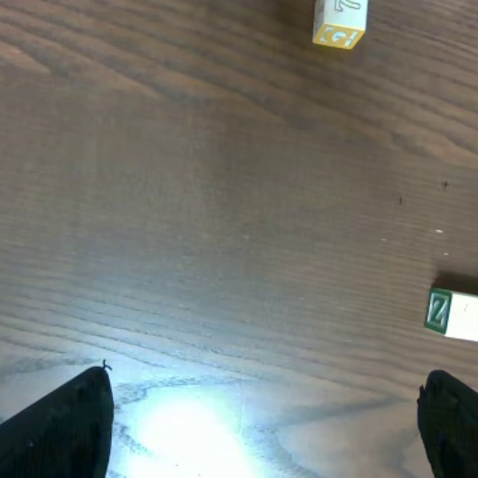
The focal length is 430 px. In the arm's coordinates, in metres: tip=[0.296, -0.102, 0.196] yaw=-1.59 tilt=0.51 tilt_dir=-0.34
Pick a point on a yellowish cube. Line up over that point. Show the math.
Yellowish cube: at (336, 19)
Where the gripper would land: (213, 295)
Offset right in the image: about 0.074 m
Offset up in the image: about 0.183 m
Image right, in the arm's axes = (cos(yaw), sin(yaw)) = (cos(-1.59), sin(-1.59)) = (-0.019, -1.000)
Image up, in the arm's axes = (-sin(yaw), cos(yaw)) = (1.000, -0.019)
Move = offset right * image right + offset up * image up = 0.074 * (-0.019, -1.000) + 0.183 * (1.000, -0.019) = (0.182, -0.077) m
Target = tip + move = (0.296, -0.102) + (0.182, -0.077) = (0.478, -0.179) m
Distance to move = sqrt(0.182^2 + (-0.077)^2) = 0.198 m
Lined up already (within 0.02 m)? 0.198 >= 0.02, so no
